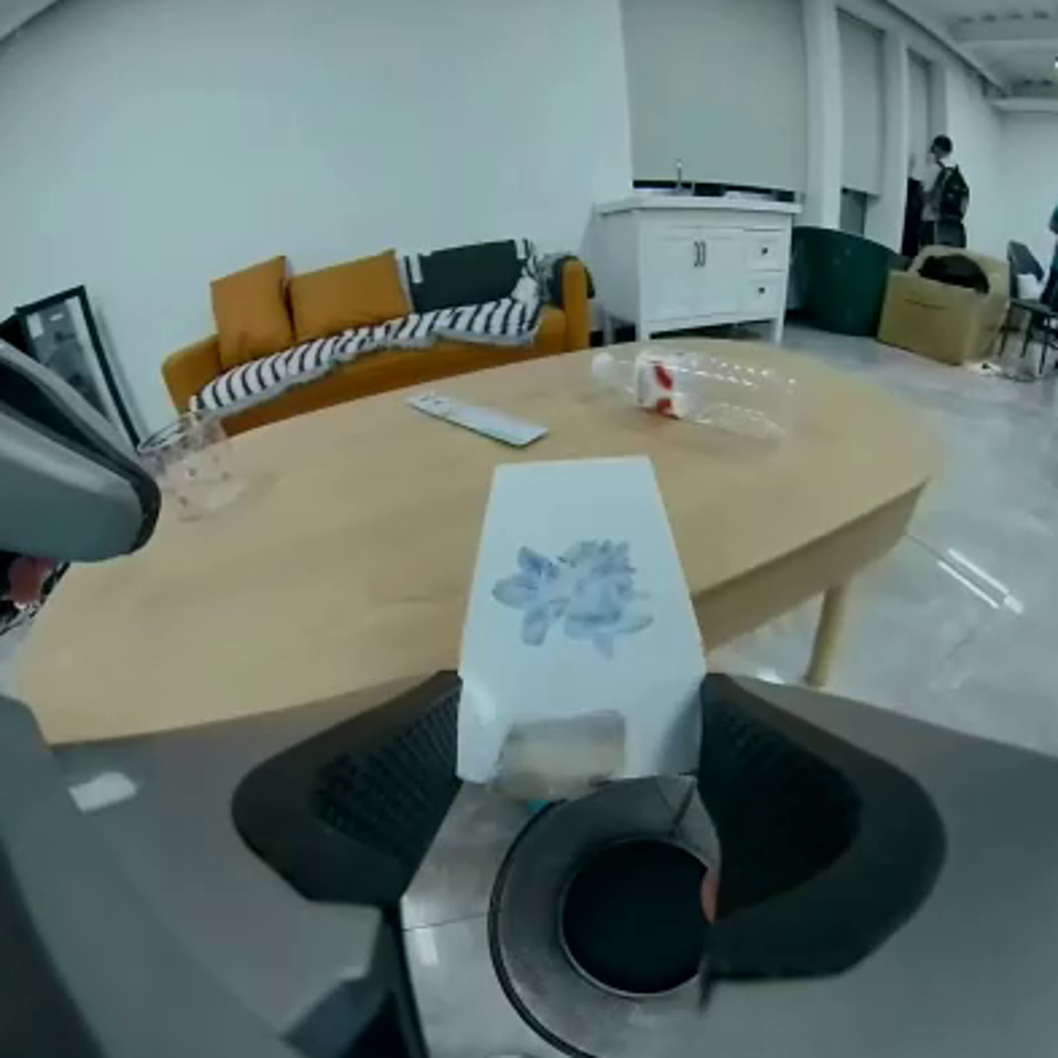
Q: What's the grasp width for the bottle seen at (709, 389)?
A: 0.065 meters
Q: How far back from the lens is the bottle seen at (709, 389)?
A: 0.365 meters
